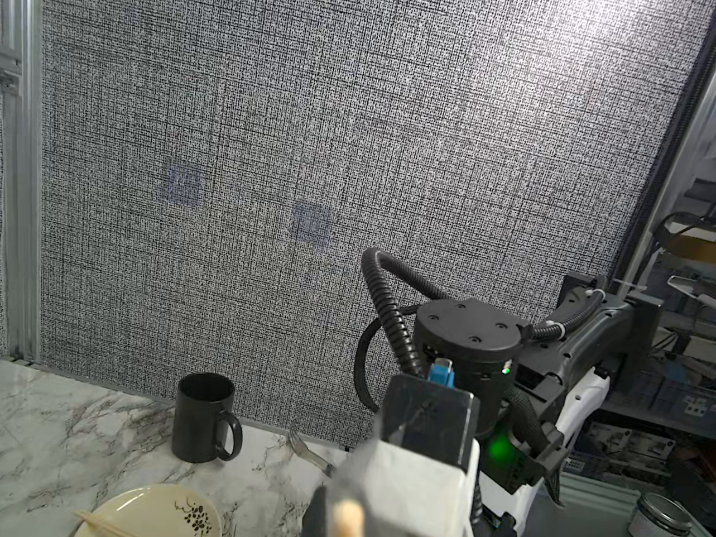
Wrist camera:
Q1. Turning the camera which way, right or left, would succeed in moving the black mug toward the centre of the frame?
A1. left

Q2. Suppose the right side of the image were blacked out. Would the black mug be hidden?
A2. no

